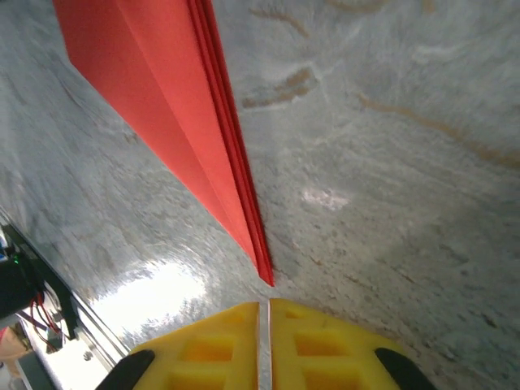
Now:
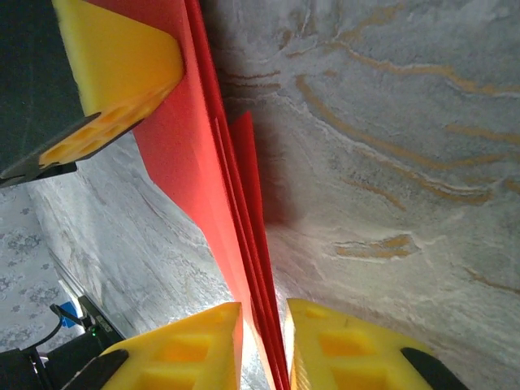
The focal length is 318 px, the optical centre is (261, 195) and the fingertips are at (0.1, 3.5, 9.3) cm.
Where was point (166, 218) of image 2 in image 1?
[85, 106]
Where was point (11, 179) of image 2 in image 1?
out of view
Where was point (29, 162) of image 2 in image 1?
out of view
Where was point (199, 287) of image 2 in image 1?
[117, 183]
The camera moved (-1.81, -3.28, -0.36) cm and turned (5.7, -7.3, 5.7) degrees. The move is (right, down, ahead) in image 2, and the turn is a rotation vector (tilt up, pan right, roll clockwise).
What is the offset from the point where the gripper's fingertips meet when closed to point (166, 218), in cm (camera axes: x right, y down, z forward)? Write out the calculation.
Match in image 1: (85, 106)
Lens distortion: small
Corrected for the turn = (85, 106) rotated by (-5.7, 7.3, -5.7) degrees = (132, 158)
Disparity in y = 158 - 218 = -60 px
Pixels from centre = 158 - 195 = -37 px
Depth = (focal length * move down - pixels from centre * move ahead) / disparity = (318 * (-3.28) - (-37) * (-0.36)) / (-60) = (-1043.04 - 13.32) / (-60) = -1056.36 / (-60) = 17.6 cm
Right of the camera = (x - centre x) * depth / focal length = (166 - 261) * 17.6 / 318 = -5.3 cm
Down from the camera = (y - centre y) * depth / focal length = (218 - 195) * 17.6 / 318 = 1.3 cm
From the fingertips = (right, down, depth) - fingertips = (-5.3, 1.3, 17.6) - (0.1, 3.5, 9.3) = (-5.4, -2.2, 8.3) cm
Is that point where the fingertips would close? no
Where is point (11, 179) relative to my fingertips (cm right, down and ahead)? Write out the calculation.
Match in image 1: out of view, so can't triangulate
Depth by eye: about 10.7 cm
Right of the camera = (x - centre x) * depth / focal length = (11 - 261) * 10.7 / 318 = -8.4 cm
Down from the camera = (y - centre y) * depth / focal length = (179 - 195) * 10.7 / 318 = -0.5 cm
From the fingertips = (right, down, depth) - fingertips = (-8.4, -0.5, 10.7) - (0.1, 3.5, 9.3) = (-8.5, -4.0, 1.4) cm
Is that point where the fingertips would close? no
